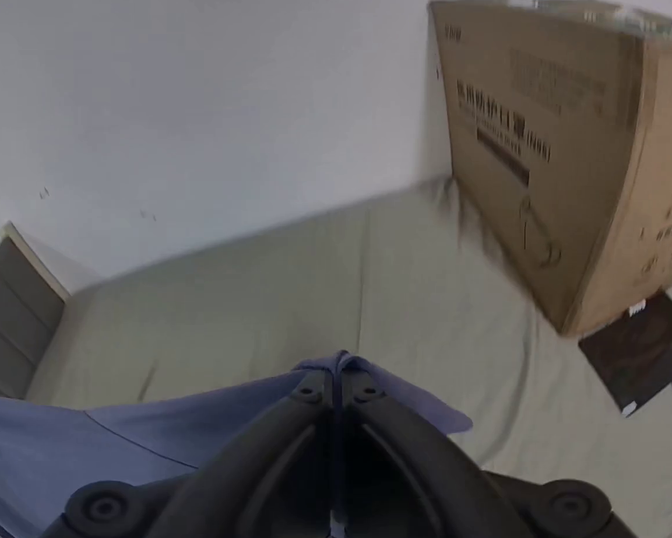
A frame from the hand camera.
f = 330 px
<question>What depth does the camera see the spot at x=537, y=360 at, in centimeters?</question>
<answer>approximately 49.2 centimeters</answer>
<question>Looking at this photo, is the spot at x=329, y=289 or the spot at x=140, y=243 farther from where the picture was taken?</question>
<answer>the spot at x=140, y=243</answer>
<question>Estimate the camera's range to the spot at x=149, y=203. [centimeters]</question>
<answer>approximately 87.0 centimeters</answer>
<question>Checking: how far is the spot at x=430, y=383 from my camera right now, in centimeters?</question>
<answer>approximately 52.9 centimeters</answer>
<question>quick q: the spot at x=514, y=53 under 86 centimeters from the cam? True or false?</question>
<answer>true</answer>
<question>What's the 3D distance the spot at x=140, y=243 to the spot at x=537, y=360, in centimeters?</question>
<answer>approximately 111.2 centimeters</answer>
